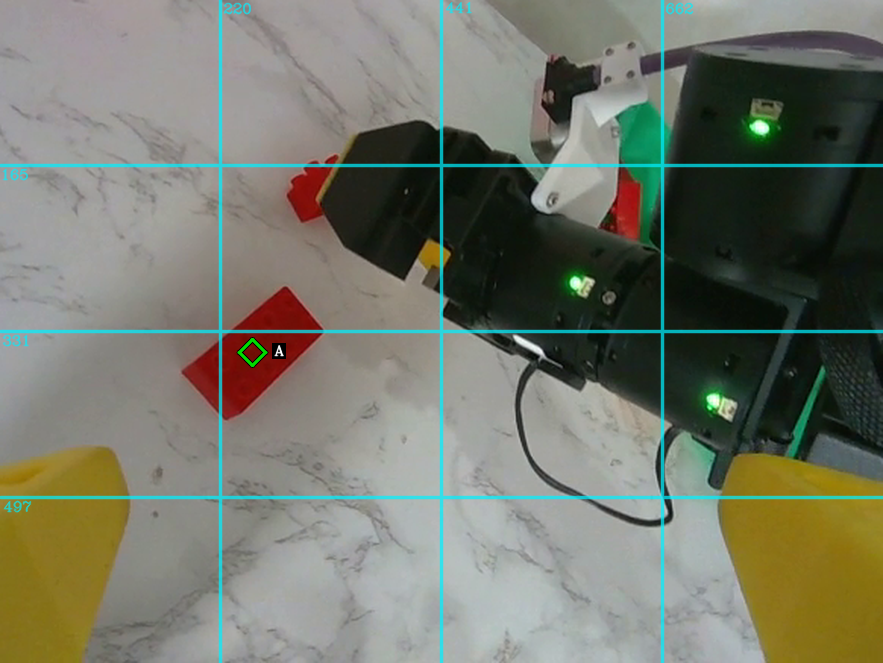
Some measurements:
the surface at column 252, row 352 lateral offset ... left 8.0 centimeters
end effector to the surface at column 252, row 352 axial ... 15.8 centimeters
